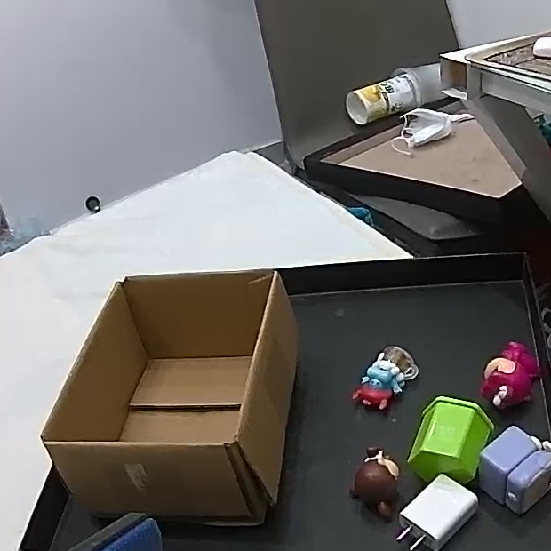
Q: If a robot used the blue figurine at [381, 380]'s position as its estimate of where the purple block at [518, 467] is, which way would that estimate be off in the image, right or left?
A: Left.
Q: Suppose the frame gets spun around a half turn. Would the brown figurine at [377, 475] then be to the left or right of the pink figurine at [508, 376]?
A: Right.
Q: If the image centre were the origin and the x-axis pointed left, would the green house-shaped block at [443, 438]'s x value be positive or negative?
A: Negative.
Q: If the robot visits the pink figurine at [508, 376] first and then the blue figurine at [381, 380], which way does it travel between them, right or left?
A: Left.
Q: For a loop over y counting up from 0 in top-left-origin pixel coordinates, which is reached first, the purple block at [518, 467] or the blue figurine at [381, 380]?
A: The blue figurine.
